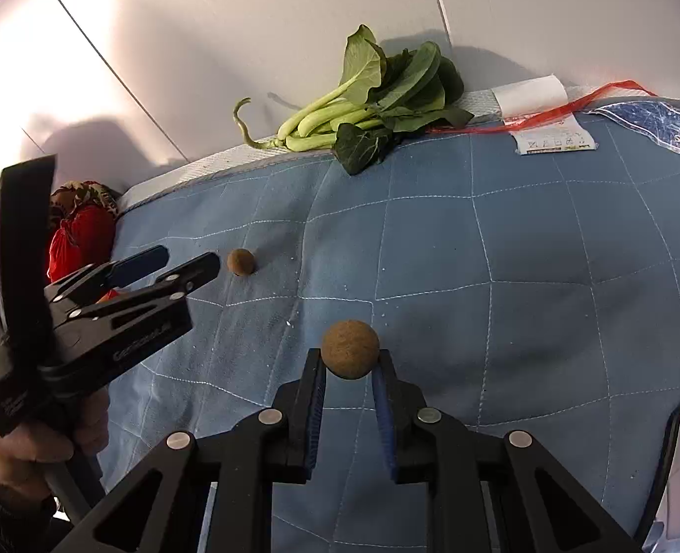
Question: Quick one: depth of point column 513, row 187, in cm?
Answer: 17.3 cm

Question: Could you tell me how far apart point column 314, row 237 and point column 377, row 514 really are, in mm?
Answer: 186 mm

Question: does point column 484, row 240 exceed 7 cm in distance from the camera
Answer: Yes

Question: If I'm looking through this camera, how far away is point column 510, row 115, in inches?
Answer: 7.8 in

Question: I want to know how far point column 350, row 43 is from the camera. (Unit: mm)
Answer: 205 mm

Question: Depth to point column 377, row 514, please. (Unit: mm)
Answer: 114 mm

